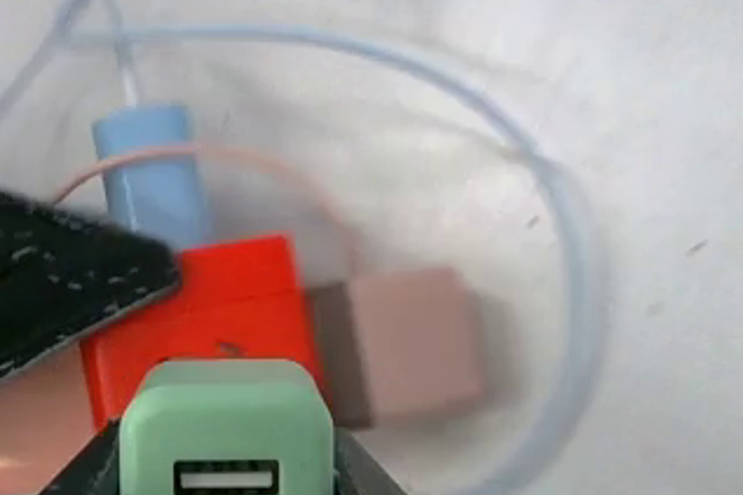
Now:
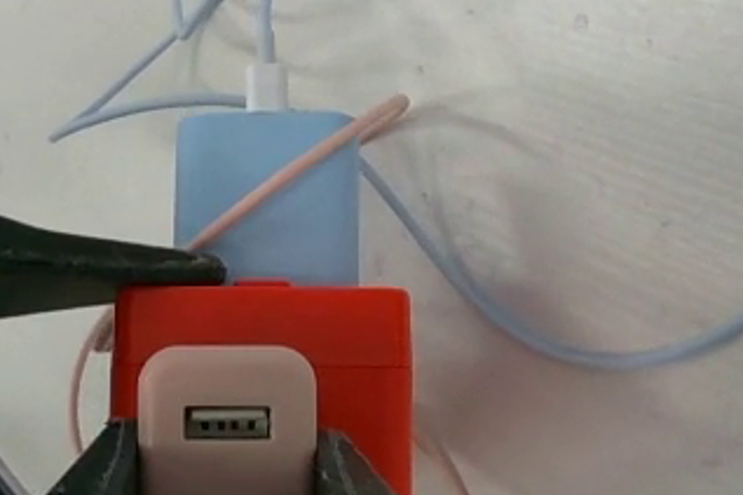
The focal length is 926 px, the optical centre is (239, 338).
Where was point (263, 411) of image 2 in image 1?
moved
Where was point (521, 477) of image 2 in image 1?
out of view
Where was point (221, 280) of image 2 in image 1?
moved
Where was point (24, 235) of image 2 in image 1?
moved
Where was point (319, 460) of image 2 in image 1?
on the gripper
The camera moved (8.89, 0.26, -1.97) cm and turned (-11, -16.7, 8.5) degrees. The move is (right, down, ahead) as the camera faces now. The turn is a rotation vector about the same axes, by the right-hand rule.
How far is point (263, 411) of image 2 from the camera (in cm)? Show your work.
In image 1: it moved, so can't triangulate
Depth by eye ≈ 13.1 cm
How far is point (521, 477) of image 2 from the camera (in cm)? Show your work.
In image 1: out of view, so can't triangulate
Depth by eye ≈ 24.3 cm
